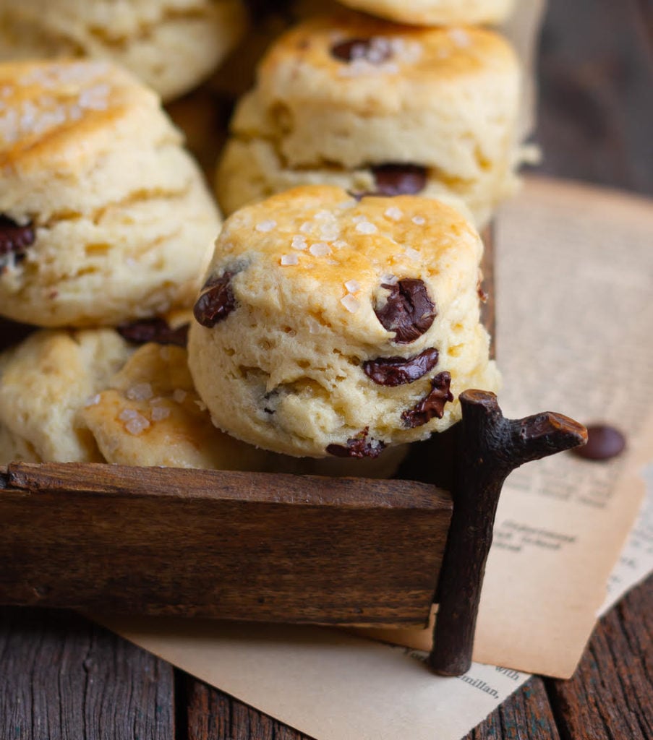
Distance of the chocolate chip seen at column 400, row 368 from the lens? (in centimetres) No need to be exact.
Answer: around 25 cm
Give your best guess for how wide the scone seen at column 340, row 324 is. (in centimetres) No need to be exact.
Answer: around 5 cm
